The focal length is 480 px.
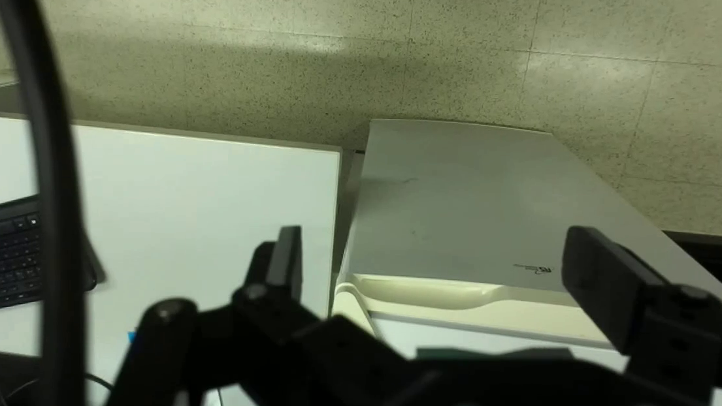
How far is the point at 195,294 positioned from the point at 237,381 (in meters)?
0.692

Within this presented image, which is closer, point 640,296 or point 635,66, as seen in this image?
point 640,296

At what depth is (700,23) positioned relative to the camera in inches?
48.16

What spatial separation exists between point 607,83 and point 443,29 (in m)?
0.461

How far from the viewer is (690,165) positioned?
1362mm

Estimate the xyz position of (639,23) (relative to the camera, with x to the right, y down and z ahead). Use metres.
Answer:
(0.706, -0.458, 1.234)

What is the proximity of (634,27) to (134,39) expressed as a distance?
4.469 feet

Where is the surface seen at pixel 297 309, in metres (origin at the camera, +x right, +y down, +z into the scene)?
(-0.015, 0.025, 0.110)

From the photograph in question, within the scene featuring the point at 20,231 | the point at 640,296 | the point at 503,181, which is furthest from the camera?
the point at 503,181

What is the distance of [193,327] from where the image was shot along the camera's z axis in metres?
0.102

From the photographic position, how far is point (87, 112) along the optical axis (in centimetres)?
146.4

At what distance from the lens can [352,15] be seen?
1288mm

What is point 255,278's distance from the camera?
0.127 m

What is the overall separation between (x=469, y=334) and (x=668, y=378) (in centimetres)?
49.9

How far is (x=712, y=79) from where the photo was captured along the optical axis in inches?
50.08

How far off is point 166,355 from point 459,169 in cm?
92.7

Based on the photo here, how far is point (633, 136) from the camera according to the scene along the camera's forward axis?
52.91 inches

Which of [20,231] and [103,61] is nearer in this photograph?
[20,231]

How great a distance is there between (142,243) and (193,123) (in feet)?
2.618

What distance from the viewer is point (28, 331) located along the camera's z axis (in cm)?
82.2

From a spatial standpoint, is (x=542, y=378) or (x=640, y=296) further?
(x=640, y=296)

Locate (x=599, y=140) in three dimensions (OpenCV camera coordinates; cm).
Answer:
(66.4, -17.5, 135.8)

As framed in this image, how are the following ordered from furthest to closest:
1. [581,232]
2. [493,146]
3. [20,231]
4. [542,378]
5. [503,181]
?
[493,146] → [503,181] → [20,231] → [581,232] → [542,378]
